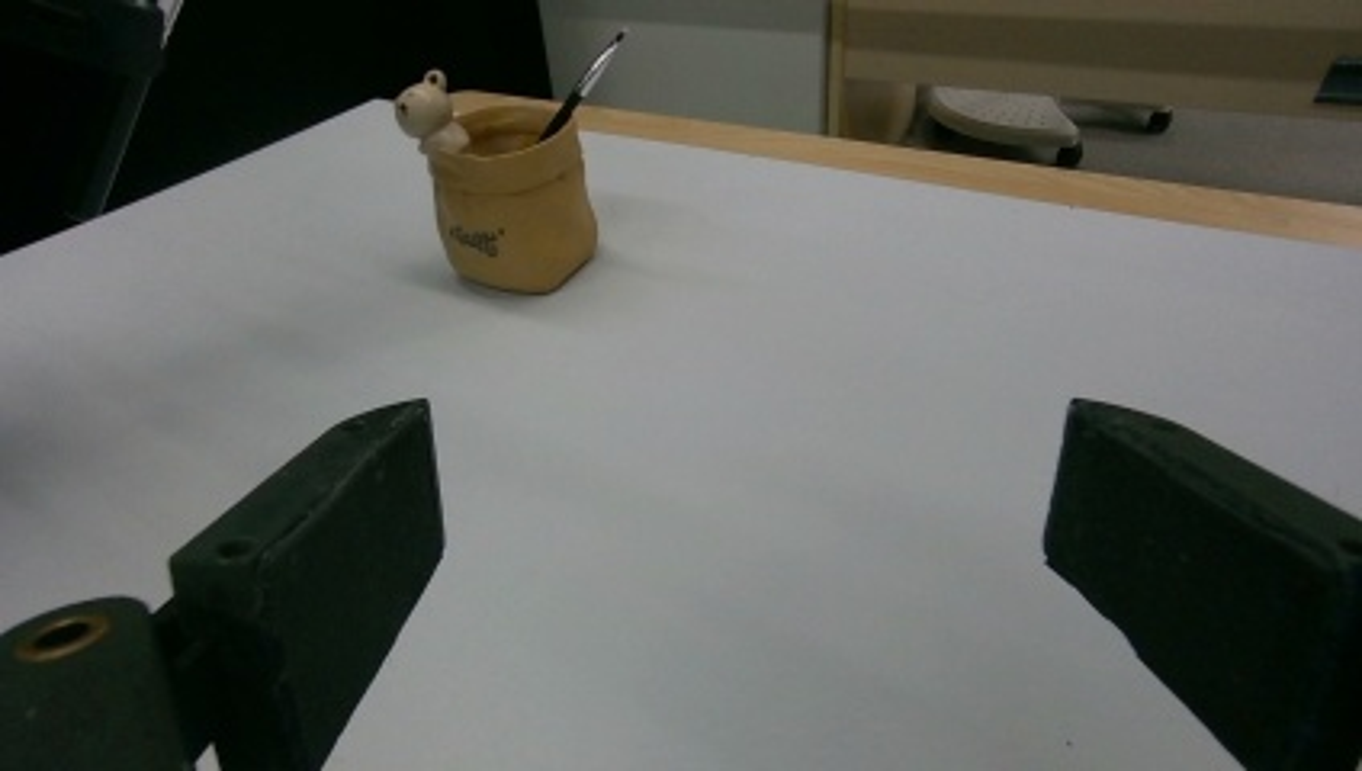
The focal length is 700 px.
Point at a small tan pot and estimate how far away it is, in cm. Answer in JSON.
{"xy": [512, 203], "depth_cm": 33.3}
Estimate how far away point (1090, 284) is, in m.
0.33
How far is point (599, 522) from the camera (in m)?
0.25
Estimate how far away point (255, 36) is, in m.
1.06
